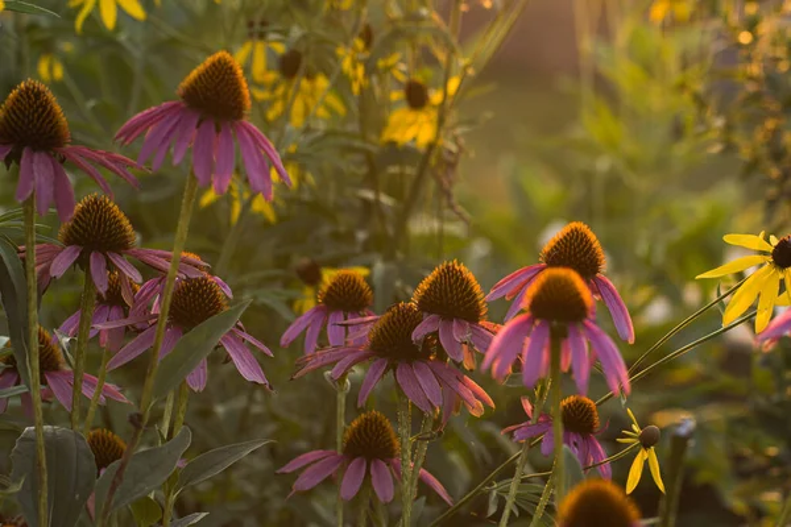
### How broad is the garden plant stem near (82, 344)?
That'd be about 0.5 centimeters.

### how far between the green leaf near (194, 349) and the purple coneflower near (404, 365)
About 12.8 centimeters, straight-line.

